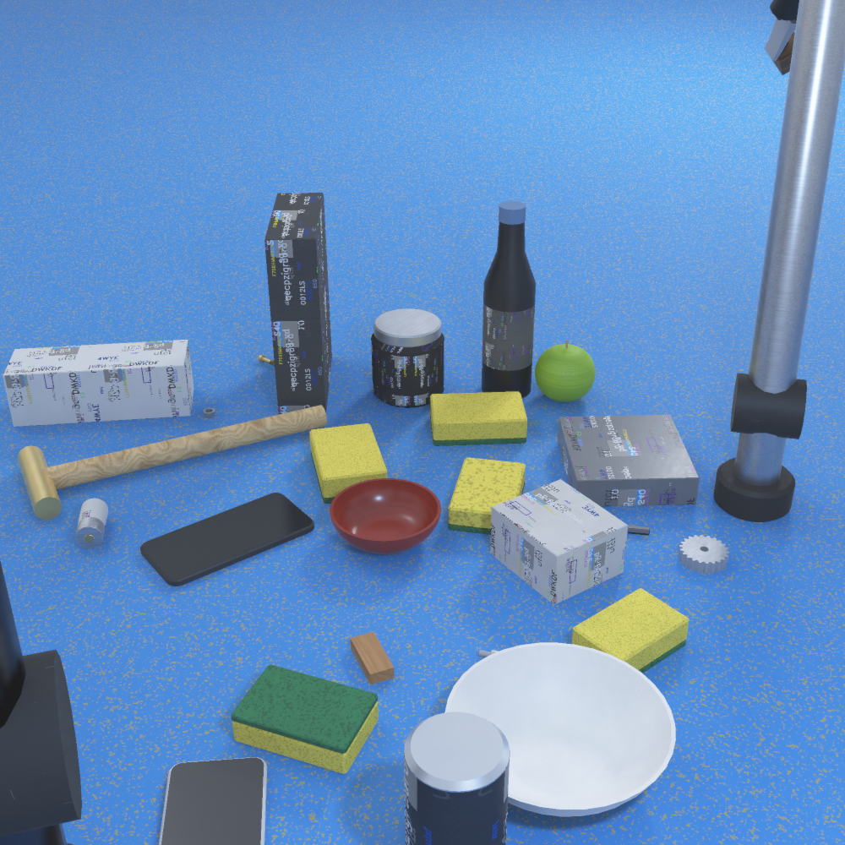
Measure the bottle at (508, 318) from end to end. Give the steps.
True span ≈ 22.4 cm
Opposite edges: (507, 391), (511, 201)
Apparent span = √((511 − 507)² + (391 − 201)²) = 190 px
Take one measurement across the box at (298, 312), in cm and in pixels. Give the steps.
True span ≈ 25.1 cm
Opposite edges: (292, 193), (304, 408)
Apparent span = √((304 − 292)² + (408 − 193)²) = 215 px
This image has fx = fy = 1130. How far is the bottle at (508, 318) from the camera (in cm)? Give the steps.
Distance = focal length × true span ÷ apparent span = 1130 × 22.4 ÷ 190 = 133.2 cm
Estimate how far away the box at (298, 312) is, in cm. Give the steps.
Distance = focal length × true span ÷ apparent span = 1130 × 25.1 ÷ 215 = 131.9 cm
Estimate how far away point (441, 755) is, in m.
0.696
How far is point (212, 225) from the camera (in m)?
1.874
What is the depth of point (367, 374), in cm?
140.3
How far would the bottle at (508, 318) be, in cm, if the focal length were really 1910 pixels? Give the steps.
Distance = focal length × true span ÷ apparent span = 1910 × 22.4 ÷ 190 = 225.2 cm
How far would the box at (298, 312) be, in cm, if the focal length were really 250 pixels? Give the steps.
Distance = focal length × true span ÷ apparent span = 250 × 25.1 ÷ 215 = 29.2 cm
